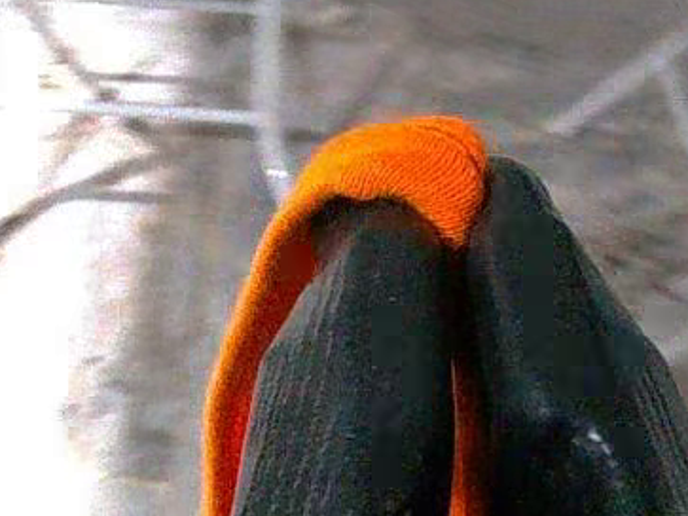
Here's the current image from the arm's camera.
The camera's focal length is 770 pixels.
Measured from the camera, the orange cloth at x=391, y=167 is 7.9 cm away.
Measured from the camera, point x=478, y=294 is 6.9 cm away.
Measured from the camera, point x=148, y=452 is 82.8 cm away.
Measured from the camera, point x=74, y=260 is 93.9 cm away.
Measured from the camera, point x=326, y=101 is 112.2 cm away.
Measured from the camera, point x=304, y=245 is 8.6 cm away.
